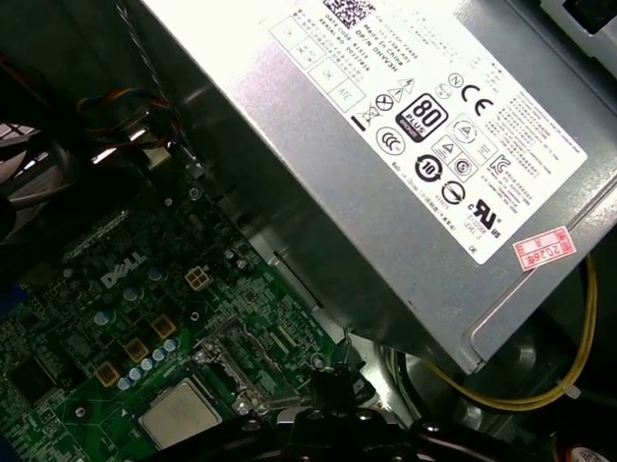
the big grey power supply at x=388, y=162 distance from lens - 9.2 centimeters
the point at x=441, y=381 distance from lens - 23.3 centimeters
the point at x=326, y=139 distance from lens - 9.2 centimeters
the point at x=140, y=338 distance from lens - 20.5 centimeters
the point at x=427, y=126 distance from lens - 9.5 centimeters
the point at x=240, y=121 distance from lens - 9.6 centimeters
